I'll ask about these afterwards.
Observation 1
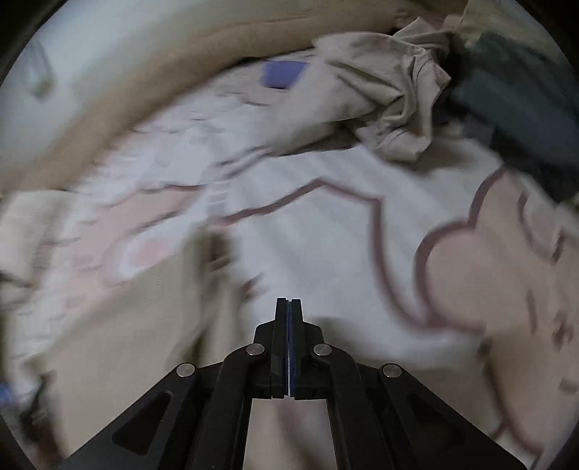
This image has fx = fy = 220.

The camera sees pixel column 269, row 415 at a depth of 12.2 cm.
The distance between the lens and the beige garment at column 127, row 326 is 18.6 cm.
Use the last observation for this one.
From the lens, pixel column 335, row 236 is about 18.4 cm away.
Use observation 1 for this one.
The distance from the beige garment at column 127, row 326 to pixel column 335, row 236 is 23.8 cm.
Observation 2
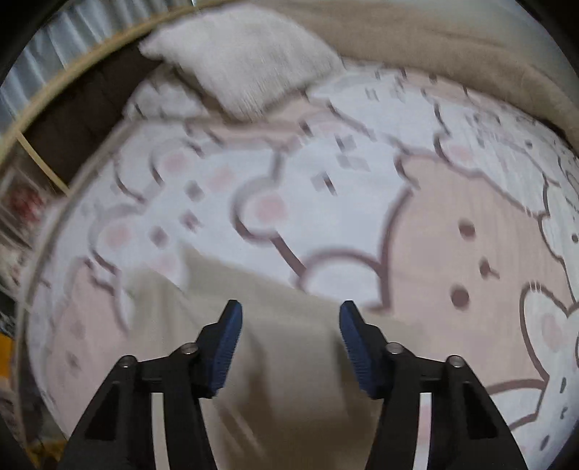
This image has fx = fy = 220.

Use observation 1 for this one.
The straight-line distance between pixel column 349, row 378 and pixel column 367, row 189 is 18.0 cm.
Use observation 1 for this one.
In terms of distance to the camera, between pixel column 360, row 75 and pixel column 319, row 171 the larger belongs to pixel column 319, row 171.
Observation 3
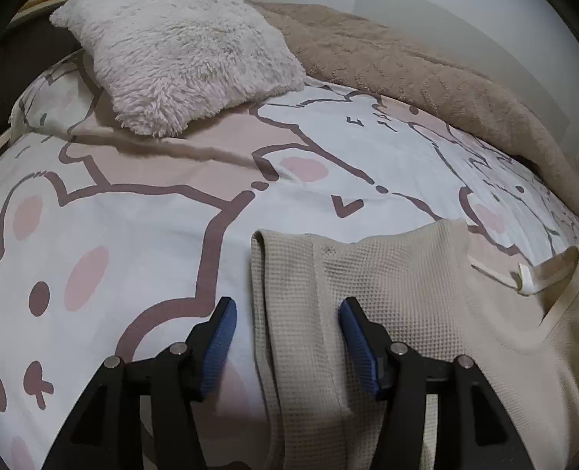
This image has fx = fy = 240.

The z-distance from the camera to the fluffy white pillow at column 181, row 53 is 16.8 cm.
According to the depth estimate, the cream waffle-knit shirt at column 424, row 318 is 10.0 cm from the camera.
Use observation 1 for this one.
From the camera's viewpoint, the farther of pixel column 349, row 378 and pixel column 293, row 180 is pixel column 293, row 180.
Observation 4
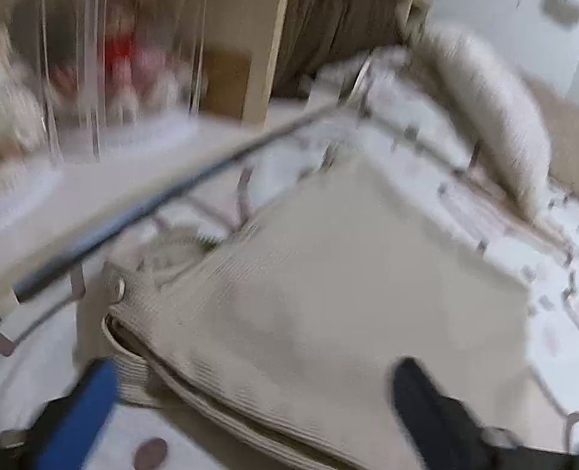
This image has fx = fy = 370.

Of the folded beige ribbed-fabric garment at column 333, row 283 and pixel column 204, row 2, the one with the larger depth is pixel column 204, row 2.
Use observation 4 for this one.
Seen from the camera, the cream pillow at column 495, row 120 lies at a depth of 55.1 cm.
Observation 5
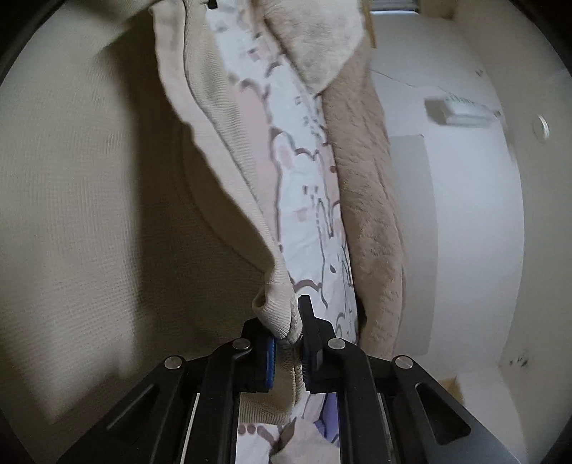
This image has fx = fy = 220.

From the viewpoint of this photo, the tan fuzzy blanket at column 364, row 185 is 64.9 cm away.
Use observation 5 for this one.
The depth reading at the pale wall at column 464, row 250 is 78.6 cm.
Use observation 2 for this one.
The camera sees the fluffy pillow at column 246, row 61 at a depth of 29.7 cm.
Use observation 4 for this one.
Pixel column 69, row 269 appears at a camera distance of 22.7 cm.
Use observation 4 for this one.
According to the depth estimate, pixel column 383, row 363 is 20.7 cm from the camera.
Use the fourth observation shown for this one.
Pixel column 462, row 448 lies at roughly 6.5 cm from the camera.
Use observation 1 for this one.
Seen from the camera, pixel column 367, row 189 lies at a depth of 20.2 cm.
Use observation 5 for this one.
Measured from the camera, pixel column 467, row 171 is 72.1 cm away.
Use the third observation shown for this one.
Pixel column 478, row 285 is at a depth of 13.1 cm.
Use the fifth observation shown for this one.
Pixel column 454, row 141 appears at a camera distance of 71.7 cm.
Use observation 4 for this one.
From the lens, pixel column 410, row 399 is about 9.2 cm away.
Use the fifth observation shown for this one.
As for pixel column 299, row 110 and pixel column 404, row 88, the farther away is pixel column 404, row 88.
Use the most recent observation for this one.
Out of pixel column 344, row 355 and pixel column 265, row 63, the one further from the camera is pixel column 265, row 63.
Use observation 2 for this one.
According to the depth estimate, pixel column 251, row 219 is 25.6 cm from the camera.
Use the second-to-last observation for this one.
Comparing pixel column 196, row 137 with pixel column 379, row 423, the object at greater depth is pixel column 196, row 137.
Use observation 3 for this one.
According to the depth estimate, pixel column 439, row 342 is 8.8 cm from the camera.
